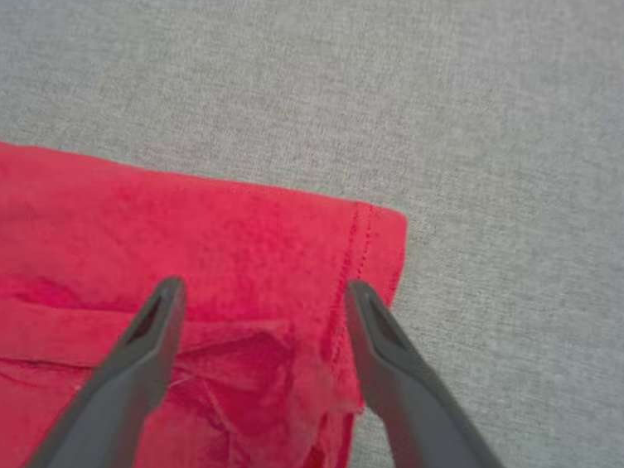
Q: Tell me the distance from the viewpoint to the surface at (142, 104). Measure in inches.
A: Roughly 6.4 inches
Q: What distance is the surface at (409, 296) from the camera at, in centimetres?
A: Roughly 14.7 centimetres
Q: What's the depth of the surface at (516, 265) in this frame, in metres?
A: Roughly 0.154 metres
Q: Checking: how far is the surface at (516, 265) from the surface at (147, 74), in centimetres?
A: Roughly 16.2 centimetres
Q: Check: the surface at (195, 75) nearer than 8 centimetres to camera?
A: No
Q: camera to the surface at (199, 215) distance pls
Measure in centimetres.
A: Roughly 13.5 centimetres
